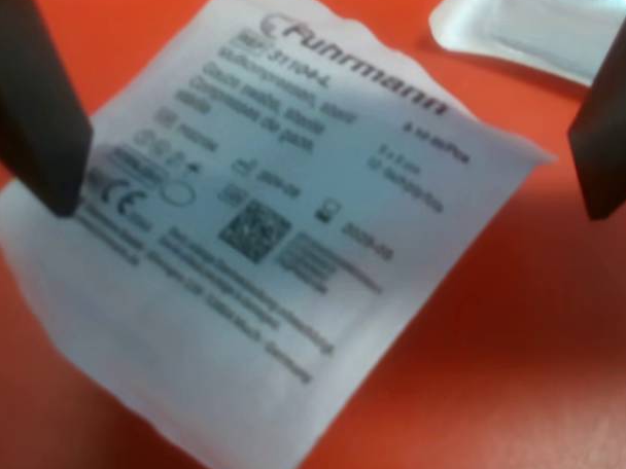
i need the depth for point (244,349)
It's roughly 87 millimeters from the lens.

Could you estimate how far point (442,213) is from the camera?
Somewhere near 95 millimeters.

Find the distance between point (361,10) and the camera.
Somewhere near 162 millimeters.

